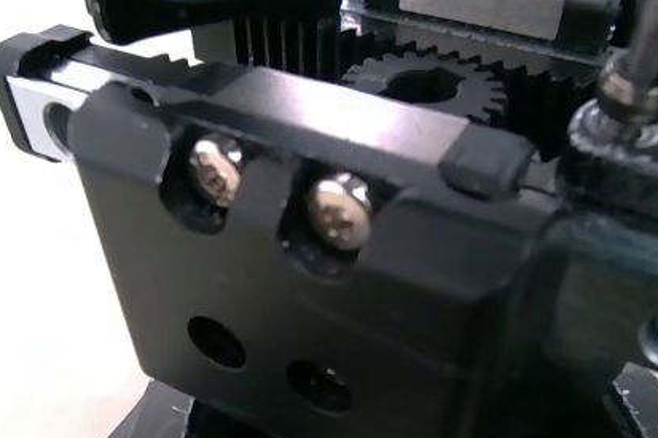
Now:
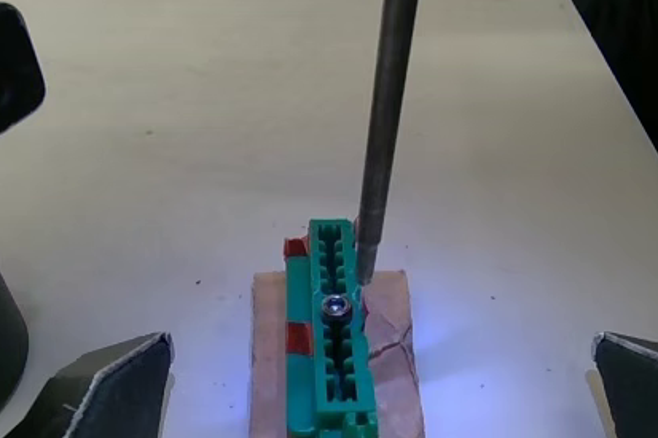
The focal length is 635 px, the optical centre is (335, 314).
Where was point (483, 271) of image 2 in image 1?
out of view
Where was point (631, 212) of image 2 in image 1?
out of view
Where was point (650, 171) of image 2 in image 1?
out of view
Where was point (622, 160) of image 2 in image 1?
out of view
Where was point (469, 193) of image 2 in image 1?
out of view
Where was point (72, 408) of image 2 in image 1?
on the gripper
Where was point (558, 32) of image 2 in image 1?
out of view
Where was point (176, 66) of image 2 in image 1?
hidden
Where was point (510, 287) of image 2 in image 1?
out of view
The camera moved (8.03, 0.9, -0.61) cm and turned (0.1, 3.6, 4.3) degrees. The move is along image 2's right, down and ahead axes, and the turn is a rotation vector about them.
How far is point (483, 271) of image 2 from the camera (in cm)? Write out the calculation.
Match in image 1: out of view, so can't triangulate
Depth by eye ~ 12.6 cm
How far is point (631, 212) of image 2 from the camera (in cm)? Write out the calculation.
Match in image 1: out of view, so can't triangulate
Depth by eye ~ 14.1 cm
